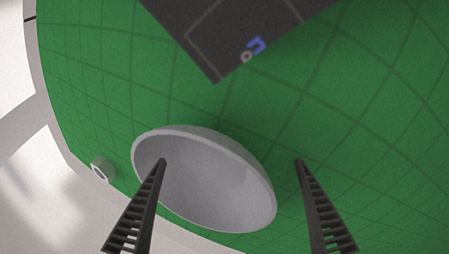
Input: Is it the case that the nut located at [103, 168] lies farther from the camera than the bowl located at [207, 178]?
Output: yes
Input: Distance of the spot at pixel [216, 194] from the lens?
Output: 15 centimetres
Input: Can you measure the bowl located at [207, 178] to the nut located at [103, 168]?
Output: 17 centimetres
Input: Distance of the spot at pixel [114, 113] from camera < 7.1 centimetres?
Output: no
